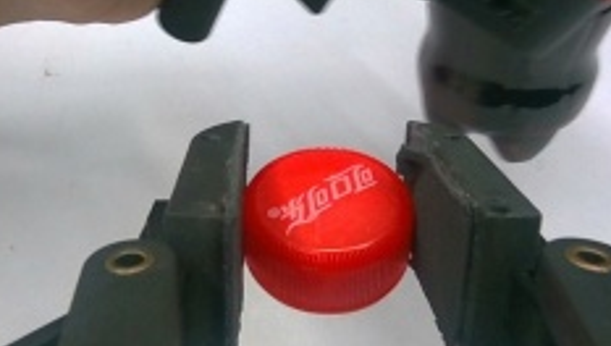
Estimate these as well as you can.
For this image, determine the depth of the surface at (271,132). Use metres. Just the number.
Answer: 0.300
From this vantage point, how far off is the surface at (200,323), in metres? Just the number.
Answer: 0.078
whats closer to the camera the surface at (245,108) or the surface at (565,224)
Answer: surface at (565,224)
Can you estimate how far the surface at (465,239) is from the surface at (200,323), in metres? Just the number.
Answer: 0.038
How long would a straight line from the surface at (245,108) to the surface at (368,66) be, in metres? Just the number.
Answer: 0.078
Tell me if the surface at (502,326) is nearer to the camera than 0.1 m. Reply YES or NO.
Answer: YES
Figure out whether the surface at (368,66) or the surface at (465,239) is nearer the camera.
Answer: surface at (465,239)
